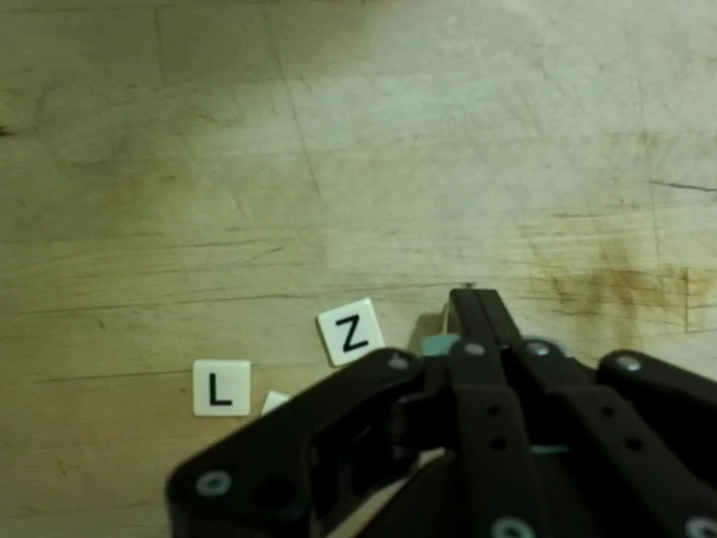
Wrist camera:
Prompt: How far off is pixel 591,343 from whoever took this picture? Answer in inches.
Response: 7.5 inches

Prompt: What distance is pixel 530,158 from the camera at? Answer in inches.
Response: 7.2 inches

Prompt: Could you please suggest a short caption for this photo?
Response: Robot gripper above a wooden surface

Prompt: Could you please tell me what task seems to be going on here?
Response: The gripper seems to be picking up or arranging small letter tiles.

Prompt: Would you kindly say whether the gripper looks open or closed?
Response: Closed or nearly closed

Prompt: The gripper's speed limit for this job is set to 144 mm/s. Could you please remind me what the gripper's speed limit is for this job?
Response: The gripper's speed limit is 144 mm/s.

Prompt: depth from camera for the light wooden tabletop at pixel 376,149
Answer in inches.
Response: 7.1 inches

